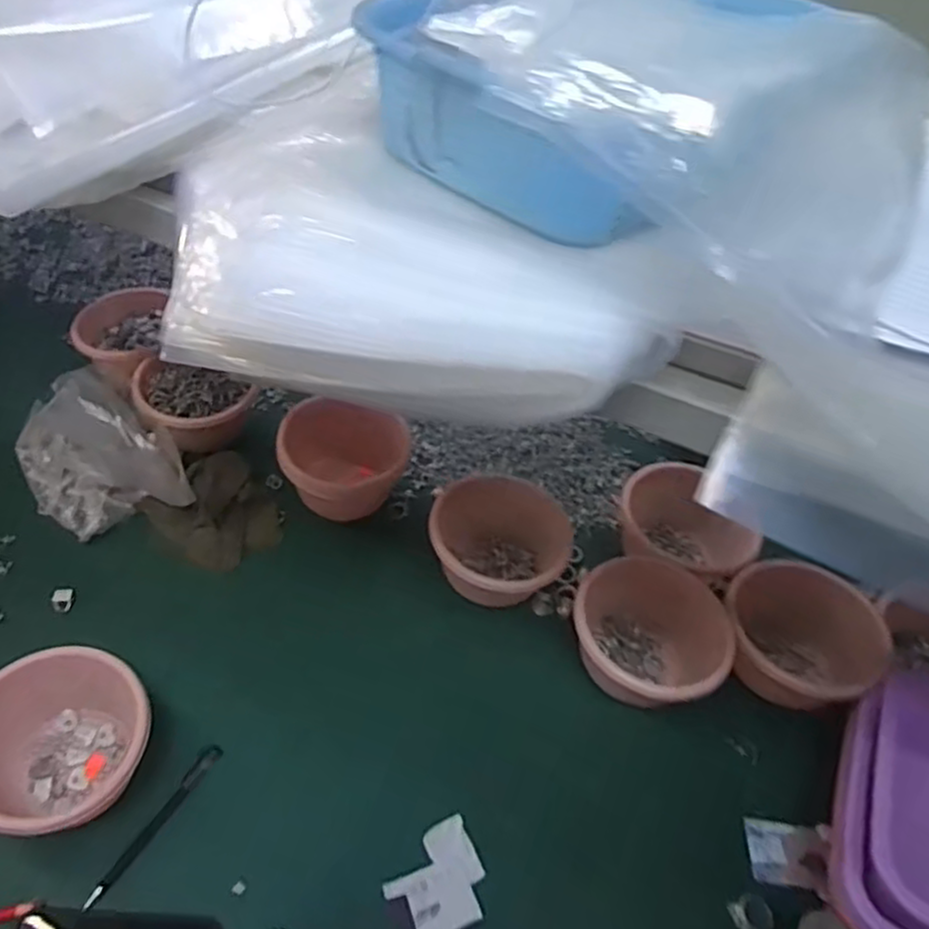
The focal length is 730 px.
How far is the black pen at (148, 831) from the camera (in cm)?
62.9
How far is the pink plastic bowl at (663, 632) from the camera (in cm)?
74.2
